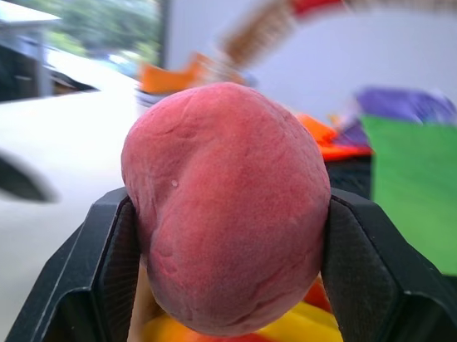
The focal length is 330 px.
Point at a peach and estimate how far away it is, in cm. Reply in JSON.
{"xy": [226, 205], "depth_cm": 7.3}
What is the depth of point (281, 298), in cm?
8.1
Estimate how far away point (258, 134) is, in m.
0.078
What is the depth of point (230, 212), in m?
0.073
